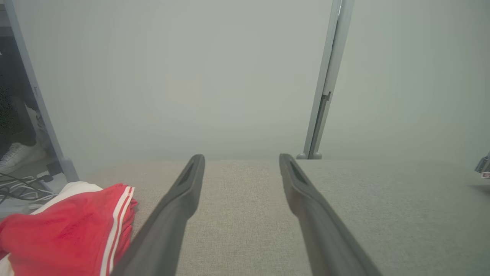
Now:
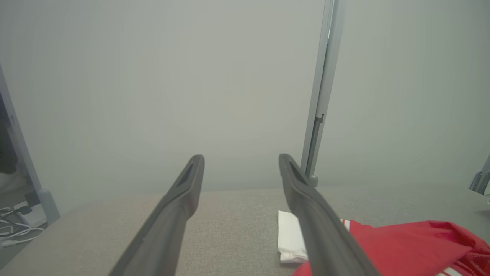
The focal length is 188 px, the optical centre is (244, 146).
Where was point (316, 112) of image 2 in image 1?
[323, 90]
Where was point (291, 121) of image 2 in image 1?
[297, 98]
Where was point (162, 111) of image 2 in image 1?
[174, 85]
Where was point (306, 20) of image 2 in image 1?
out of view
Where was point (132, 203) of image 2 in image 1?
[149, 165]
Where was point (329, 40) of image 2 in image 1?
[339, 17]
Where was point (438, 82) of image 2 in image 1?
[449, 63]
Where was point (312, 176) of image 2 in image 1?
[316, 153]
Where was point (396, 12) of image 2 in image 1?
out of view
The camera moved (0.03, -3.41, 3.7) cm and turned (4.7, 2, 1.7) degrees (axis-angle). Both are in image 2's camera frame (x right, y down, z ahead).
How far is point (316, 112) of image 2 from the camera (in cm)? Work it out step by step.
In image 1: (323, 90)
Lens distortion: small
Corrected for the turn = (323, 90) rotated by (-4.7, -2, -1.7) degrees = (312, 105)
Parallax in y = 105 - 112 = -7 px, too small to triangulate
Depth ≈ 71.2 cm
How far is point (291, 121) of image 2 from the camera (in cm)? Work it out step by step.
In image 1: (297, 98)
Lens distortion: small
Corrected for the turn = (297, 98) rotated by (-4.7, -2, -1.7) degrees = (288, 113)
Parallax in y = 113 - 121 = -8 px, too small to triangulate
Depth ≈ 70.0 cm
